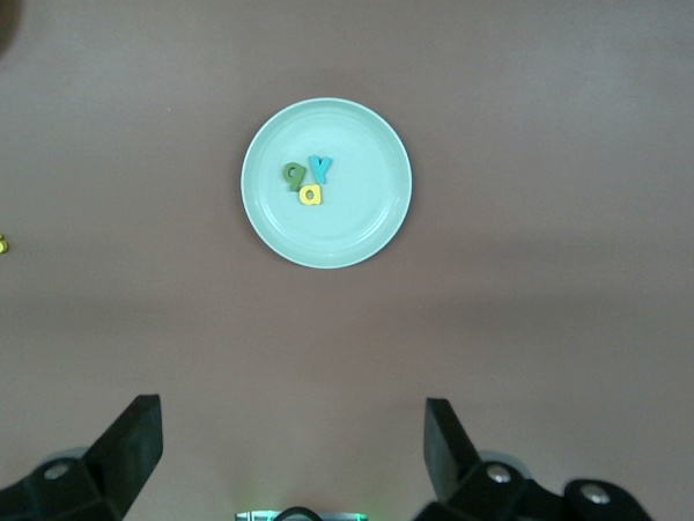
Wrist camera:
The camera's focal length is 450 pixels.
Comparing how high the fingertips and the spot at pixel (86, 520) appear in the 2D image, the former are higher.
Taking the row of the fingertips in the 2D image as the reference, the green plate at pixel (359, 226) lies above it.
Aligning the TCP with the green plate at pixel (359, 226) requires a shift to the right.
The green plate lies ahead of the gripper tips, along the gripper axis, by 397 millimetres.
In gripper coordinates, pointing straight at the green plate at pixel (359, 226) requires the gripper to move up.
